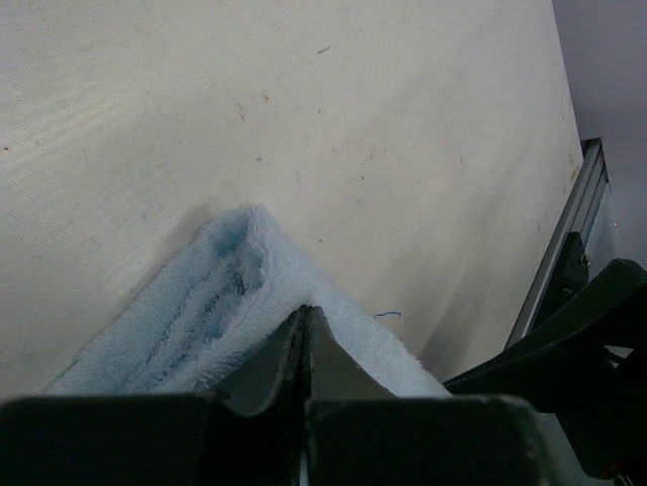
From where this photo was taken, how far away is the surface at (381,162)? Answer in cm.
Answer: 22
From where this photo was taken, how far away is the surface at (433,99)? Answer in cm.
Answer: 26
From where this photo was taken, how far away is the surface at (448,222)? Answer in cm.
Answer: 27
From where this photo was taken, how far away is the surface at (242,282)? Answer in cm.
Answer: 15
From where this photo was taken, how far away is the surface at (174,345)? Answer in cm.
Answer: 13
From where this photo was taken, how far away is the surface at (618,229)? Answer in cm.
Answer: 63
